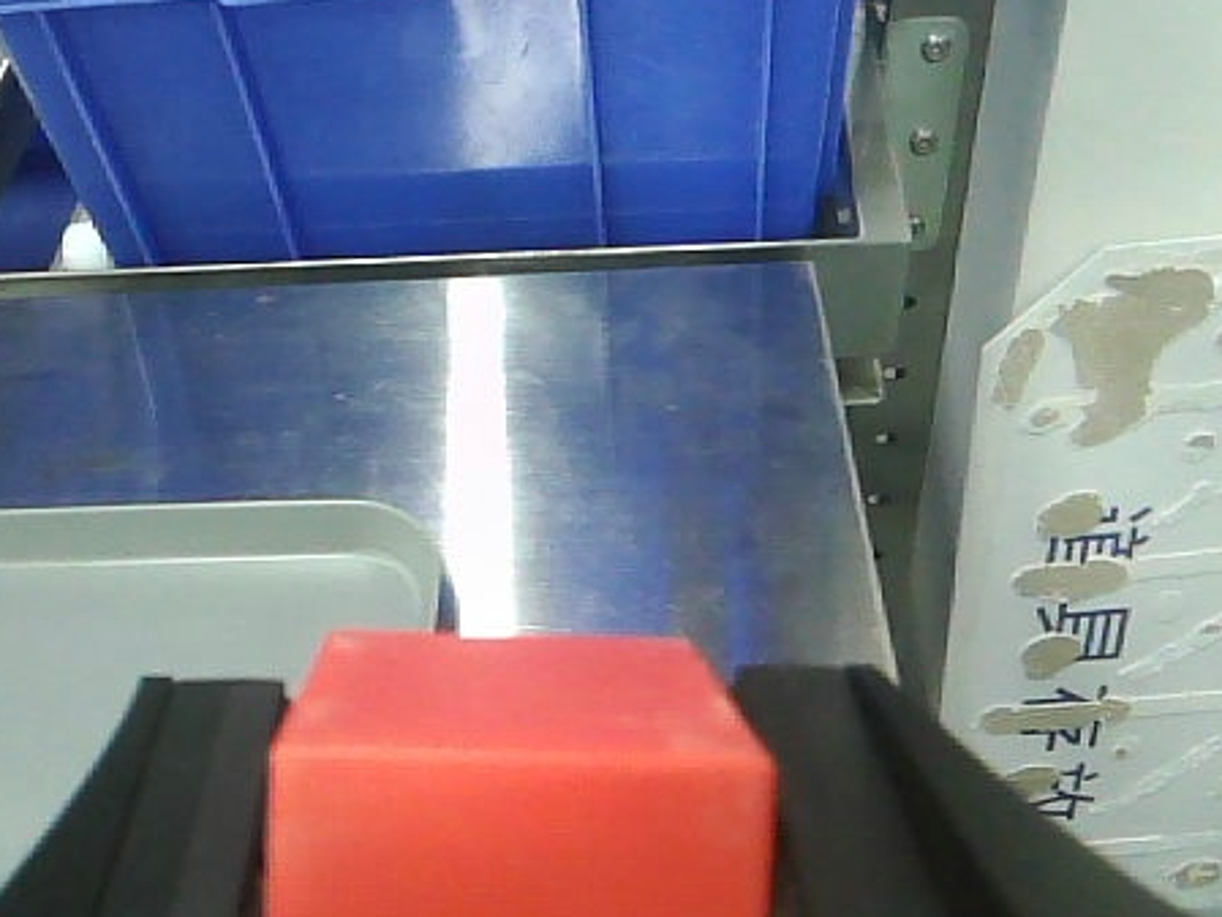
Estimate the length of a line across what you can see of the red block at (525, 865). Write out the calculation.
True size ≈ 3.4 cm
Edge pixels: (265, 865), (774, 865)
Apparent size = 774 - 265 = 509 px
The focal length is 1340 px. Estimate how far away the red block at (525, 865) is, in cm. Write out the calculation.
Distance = focal length × true size / apparent size = 1340 × 3.4 / 509 = 9.0 cm
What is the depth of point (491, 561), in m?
0.42
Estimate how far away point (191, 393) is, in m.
0.50
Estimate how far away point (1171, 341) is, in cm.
80.4
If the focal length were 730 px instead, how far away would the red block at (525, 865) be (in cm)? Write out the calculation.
Distance = focal length × true size / apparent size = 730 × 3.4 / 509 = 4.9 cm
